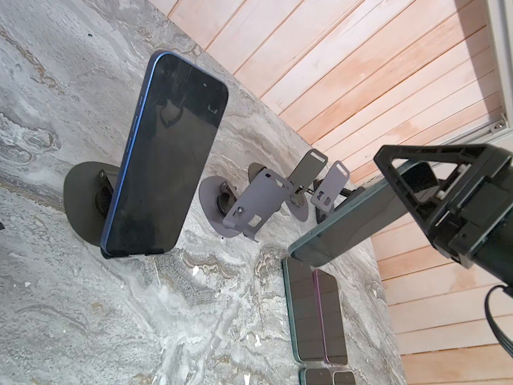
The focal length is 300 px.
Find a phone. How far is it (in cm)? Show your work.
Pixel: (181, 105)
Edge pixels: (140, 253), (192, 64)
Size in the image = √((192 − 140)² + (253 − 64)²) = 196 px
Actual size ≈ 14.1 cm
Distance from the camera = focal length × actual size ÷ size in the image = 300 × 14.1 ÷ 196 = 21.6 cm
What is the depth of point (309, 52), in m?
0.534
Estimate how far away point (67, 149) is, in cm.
26.6
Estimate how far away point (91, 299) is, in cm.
24.0
